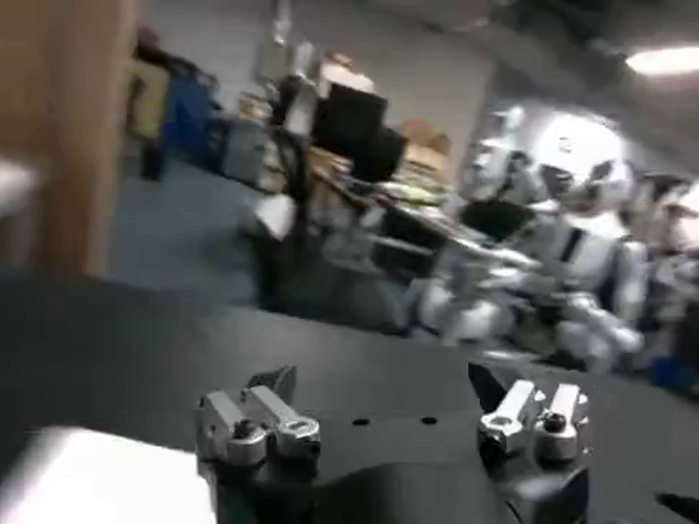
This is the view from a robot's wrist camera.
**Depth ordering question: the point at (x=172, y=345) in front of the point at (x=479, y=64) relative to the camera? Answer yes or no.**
yes

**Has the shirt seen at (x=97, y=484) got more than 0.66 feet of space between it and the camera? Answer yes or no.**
yes

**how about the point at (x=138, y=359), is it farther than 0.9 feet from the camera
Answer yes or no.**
yes

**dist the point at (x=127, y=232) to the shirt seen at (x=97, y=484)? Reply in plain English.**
The vector from the point at (x=127, y=232) to the shirt seen at (x=97, y=484) has a length of 10.5 feet.

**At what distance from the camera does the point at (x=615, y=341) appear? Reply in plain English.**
Along the camera's viewing axis, the point at (x=615, y=341) is 5.9 feet out.

